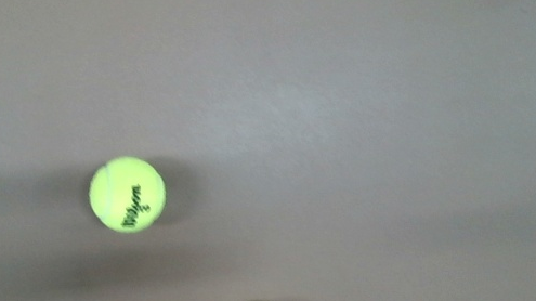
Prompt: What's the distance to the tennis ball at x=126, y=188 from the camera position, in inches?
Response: 14.3 in.

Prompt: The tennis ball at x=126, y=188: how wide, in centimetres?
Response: 6.7 cm.

